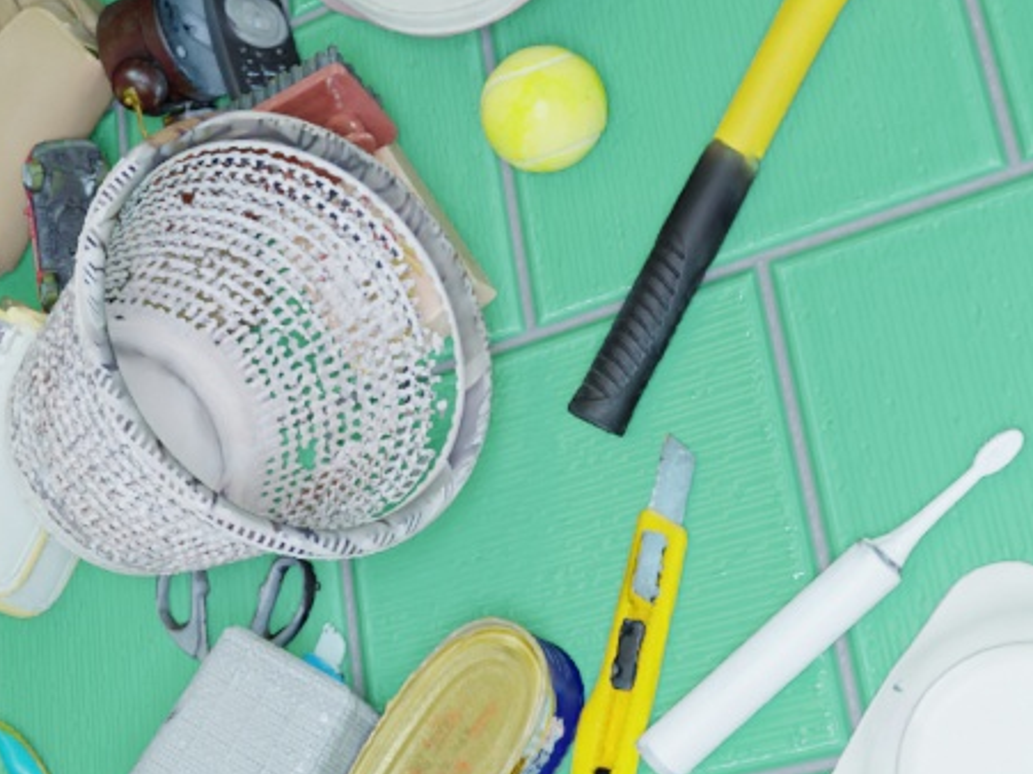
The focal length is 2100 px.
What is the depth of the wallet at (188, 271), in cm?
122.4
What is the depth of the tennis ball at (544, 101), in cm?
109.3
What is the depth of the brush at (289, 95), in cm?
115.7
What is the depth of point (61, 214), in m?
1.24
